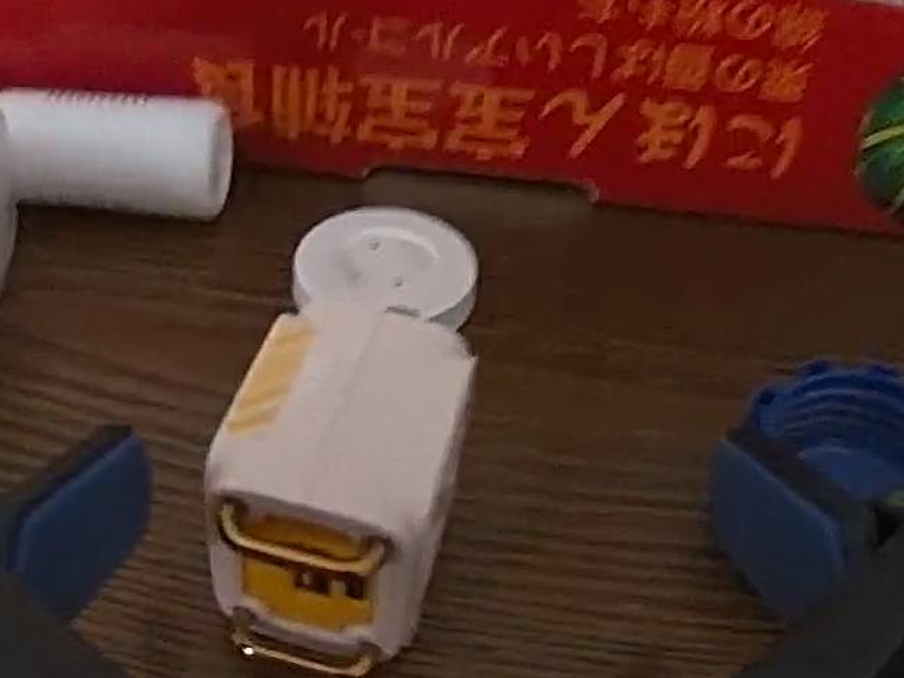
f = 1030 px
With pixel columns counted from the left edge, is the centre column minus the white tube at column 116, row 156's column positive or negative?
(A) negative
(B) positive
B
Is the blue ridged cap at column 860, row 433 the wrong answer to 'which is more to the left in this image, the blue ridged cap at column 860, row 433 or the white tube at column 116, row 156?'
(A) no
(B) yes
B
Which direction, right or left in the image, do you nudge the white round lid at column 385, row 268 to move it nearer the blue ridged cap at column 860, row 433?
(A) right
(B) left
A
